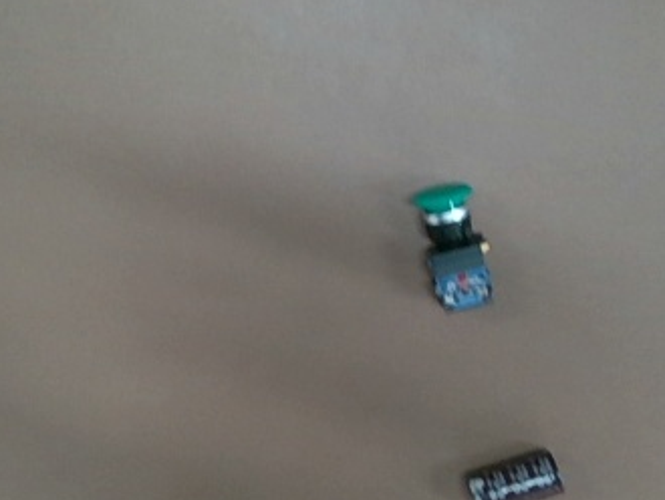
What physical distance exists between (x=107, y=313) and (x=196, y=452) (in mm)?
121

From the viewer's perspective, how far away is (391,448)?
1.840ft

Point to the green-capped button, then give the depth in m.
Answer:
(454, 253), 0.506 m

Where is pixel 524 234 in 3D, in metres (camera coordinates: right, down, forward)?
(0.128, -0.010, 0.530)

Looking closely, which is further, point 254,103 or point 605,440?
point 605,440

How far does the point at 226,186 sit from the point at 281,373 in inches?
5.43

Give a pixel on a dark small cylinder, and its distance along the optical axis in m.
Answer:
[516,482], 0.539 m

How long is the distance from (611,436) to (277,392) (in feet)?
0.779

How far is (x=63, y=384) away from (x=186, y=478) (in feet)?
0.376

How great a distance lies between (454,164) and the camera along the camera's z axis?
1.712 ft

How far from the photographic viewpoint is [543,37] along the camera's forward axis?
505mm

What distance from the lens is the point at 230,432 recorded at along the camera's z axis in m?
0.562

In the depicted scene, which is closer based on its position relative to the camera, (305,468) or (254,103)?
(254,103)

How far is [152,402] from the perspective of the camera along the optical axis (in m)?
0.559

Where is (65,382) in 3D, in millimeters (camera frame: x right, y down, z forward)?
(-196, 97, 558)

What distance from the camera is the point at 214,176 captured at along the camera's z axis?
0.527 metres

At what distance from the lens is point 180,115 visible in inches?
20.46

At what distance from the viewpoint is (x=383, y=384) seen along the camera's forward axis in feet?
1.810
